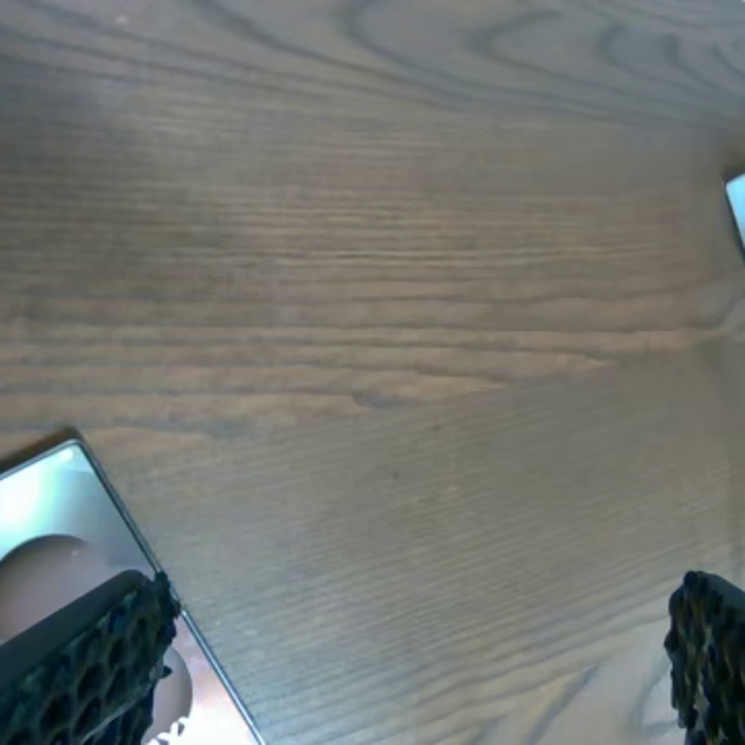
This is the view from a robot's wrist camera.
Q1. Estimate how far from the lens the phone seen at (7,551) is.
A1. 0.270 m

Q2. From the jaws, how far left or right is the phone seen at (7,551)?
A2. left 0.168 m

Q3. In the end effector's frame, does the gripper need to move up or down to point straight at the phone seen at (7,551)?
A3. down

